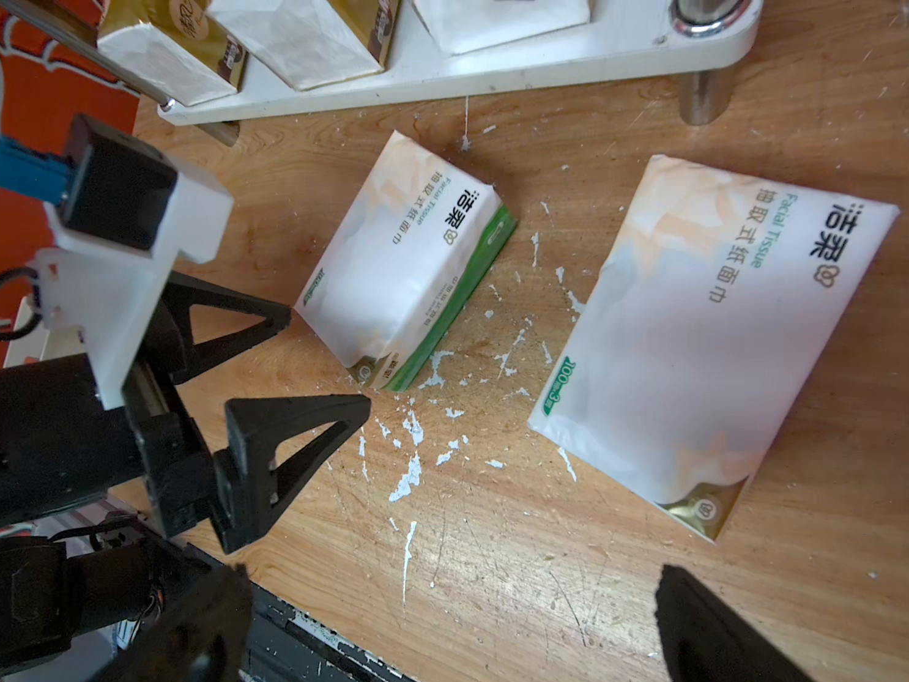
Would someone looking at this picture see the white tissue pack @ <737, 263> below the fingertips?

No.

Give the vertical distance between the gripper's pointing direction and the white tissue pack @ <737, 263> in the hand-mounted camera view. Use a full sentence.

Aligning the fingers with the white tissue pack @ <737, 263>, as seen in the wrist camera, takes a vertical move of 46 mm up.

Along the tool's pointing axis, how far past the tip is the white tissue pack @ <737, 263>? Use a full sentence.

Moving straight along its axis, the tool tip reaches the level of the white tissue pack @ <737, 263> after 101 mm.

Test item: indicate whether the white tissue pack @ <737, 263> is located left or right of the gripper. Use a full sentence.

To grasp the white tissue pack @ <737, 263>, the jaws have to slide right.

